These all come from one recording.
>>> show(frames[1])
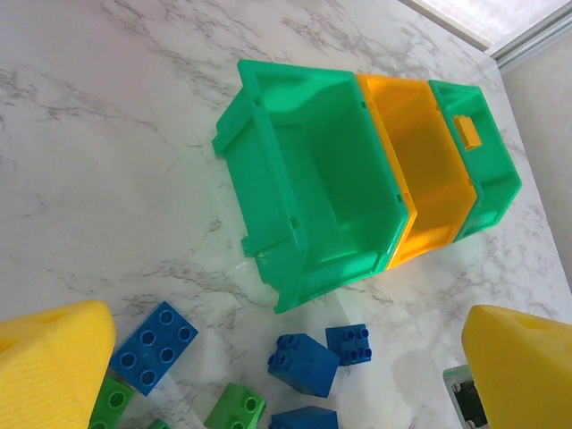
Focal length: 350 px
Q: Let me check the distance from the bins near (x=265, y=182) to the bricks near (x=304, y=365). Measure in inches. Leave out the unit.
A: 5.3
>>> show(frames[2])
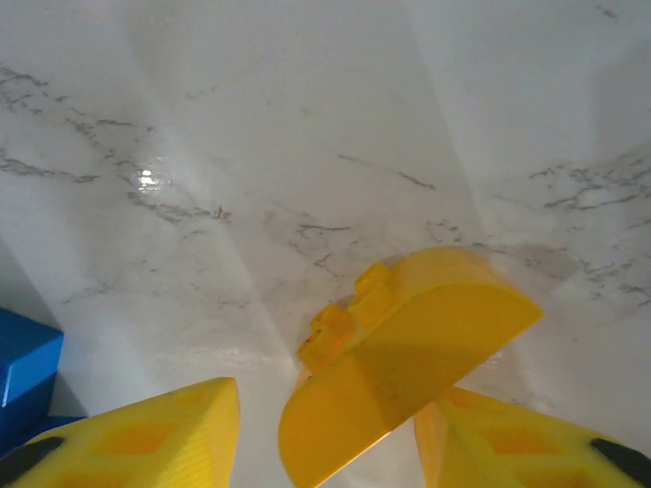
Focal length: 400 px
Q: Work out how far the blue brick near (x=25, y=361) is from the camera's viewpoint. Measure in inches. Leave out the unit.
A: 4.4
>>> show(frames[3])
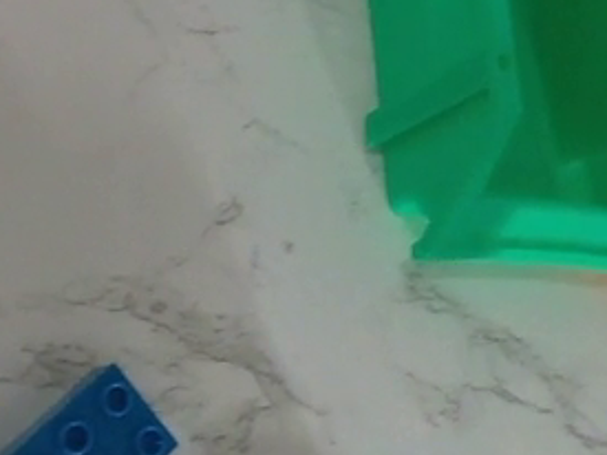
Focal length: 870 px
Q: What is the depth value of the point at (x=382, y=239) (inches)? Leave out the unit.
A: 13.7
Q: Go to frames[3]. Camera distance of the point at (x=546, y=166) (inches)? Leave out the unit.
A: 16.0
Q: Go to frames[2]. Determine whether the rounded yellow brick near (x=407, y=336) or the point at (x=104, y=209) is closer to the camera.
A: rounded yellow brick near (x=407, y=336)
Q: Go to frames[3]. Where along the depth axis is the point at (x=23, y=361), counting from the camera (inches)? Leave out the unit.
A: 10.3
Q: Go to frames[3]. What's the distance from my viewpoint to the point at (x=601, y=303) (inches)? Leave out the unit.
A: 16.0
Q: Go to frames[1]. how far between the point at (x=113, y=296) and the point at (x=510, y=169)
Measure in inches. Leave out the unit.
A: 18.2
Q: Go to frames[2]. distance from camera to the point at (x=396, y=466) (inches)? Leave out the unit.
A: 4.7
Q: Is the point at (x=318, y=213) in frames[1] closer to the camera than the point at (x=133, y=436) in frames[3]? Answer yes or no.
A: No.
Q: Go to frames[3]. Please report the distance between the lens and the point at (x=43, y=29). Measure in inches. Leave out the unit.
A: 11.3
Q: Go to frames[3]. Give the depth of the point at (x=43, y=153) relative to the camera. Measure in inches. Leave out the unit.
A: 11.0
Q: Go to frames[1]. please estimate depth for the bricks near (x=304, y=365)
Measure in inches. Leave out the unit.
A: 10.0
